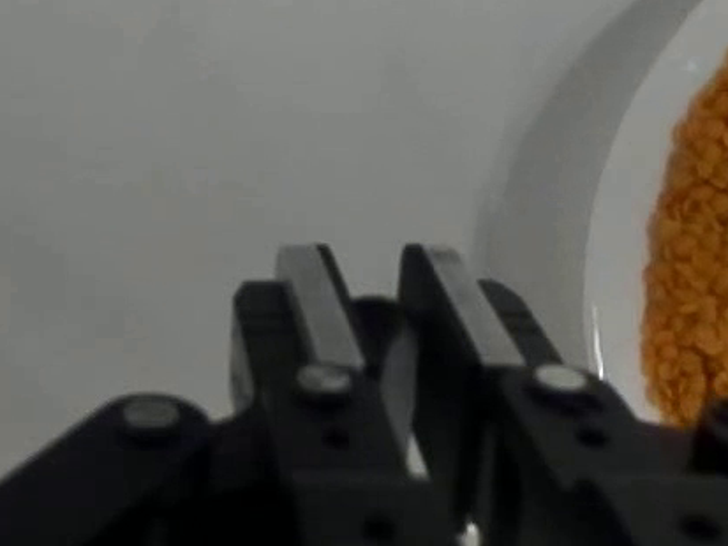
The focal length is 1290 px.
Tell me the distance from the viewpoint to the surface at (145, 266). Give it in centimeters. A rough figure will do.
~30 cm.
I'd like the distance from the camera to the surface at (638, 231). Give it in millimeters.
~266 mm.
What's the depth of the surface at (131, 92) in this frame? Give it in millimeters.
~299 mm.
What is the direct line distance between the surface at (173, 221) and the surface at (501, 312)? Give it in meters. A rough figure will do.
~0.16 m.
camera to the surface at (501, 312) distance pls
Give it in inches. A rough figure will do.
~6 in.
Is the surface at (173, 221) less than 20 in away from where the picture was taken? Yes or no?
Yes.
